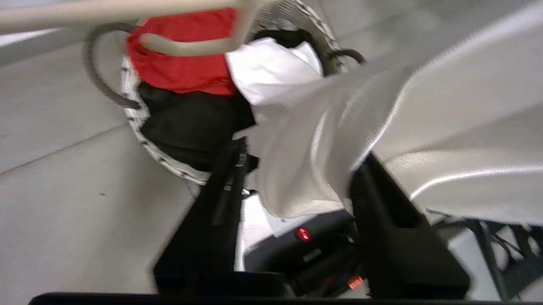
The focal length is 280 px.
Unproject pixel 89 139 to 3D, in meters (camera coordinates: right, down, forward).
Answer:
(-0.477, -0.041, 0.724)

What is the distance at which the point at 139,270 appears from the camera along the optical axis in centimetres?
74.0

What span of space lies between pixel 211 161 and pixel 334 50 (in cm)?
30.1

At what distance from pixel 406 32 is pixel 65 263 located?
123.4 cm

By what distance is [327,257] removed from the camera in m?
0.526

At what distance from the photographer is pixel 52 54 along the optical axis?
710 mm

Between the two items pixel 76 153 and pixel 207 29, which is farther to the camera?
pixel 76 153

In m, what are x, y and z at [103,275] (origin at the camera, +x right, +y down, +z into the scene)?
(-0.440, 0.319, 0.722)

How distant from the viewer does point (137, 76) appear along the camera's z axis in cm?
45.9

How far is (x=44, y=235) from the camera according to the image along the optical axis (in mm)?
697

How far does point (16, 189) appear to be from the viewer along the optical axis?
68.8 cm

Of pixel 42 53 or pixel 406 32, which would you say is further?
pixel 406 32

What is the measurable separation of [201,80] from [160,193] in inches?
16.87

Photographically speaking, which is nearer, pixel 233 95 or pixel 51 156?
pixel 233 95

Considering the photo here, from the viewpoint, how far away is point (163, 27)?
43.1 centimetres

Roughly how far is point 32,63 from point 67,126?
0.587ft

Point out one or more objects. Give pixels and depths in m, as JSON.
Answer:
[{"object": "red cloth", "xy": [189, 73], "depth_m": 0.444}, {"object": "laundry basket", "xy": [138, 123], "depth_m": 0.449}, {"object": "black garment", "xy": [191, 123], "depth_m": 0.458}, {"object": "tiled floor", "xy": [63, 177], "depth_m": 0.710}]

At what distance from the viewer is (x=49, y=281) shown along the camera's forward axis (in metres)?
0.696
